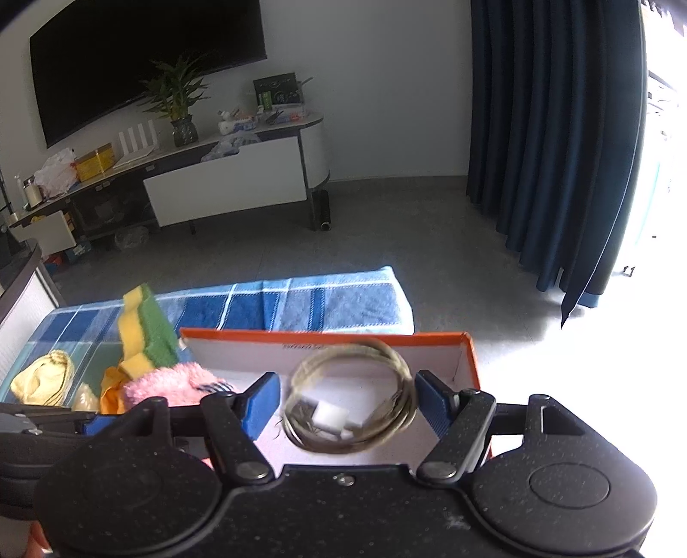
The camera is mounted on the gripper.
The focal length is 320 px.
Roughly how far is pixel (506,177) from pixel (432,258) in the actual scene, in inches? Round it. Tell me briefly.
Answer:
Around 16 inches.
Roughly how far is pixel (489,363) from pixel (121,221) in the actual scene, in inches? Round it. Tell me briefly.
Answer:
Around 64 inches.
Roughly how far is pixel (345,173) from pixel (235,148) in the actual scene, in inches? Round it. Tell me briefly.
Answer:
Around 25 inches.
what depth is pixel (121,221) at
Answer in inches. Round it. Tell me briefly.
Answer:
Estimated at 49 inches.
From the camera's point of view, is pixel (345,173) or pixel (235,148) farther away? Tell me briefly.
Answer:
Pixel (345,173) is farther.
Tell me which of pixel (432,258) and pixel (570,193) is more distant from the lens. Tell me briefly.
Answer:
Pixel (432,258) is the more distant one.
Depth check: is pixel (489,363) in front of pixel (506,177) from the camera's point of view? Yes or no?
Answer:
Yes.
